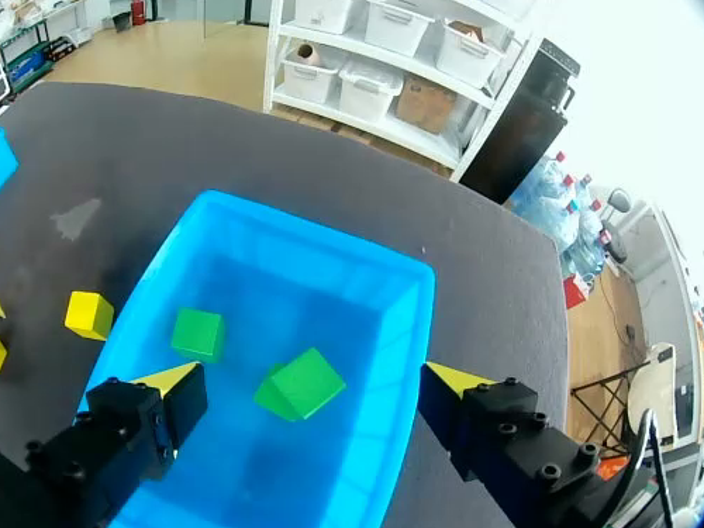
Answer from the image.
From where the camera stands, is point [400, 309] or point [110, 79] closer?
Between point [400, 309] and point [110, 79], the one more in the foreground is point [400, 309].
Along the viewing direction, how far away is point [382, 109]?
In this image, the depth of point [382, 109] is roughly 1.29 metres.
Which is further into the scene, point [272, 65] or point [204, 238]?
Ranking point [272, 65] and point [204, 238] by depth, the farther comes out as point [272, 65].
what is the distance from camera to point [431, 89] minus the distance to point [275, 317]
The additional distance from the camera to point [431, 89], beyond point [275, 317], is 1.02 metres.
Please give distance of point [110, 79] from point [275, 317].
distance from point [110, 79] to point [275, 317] is roughly 2.64 metres
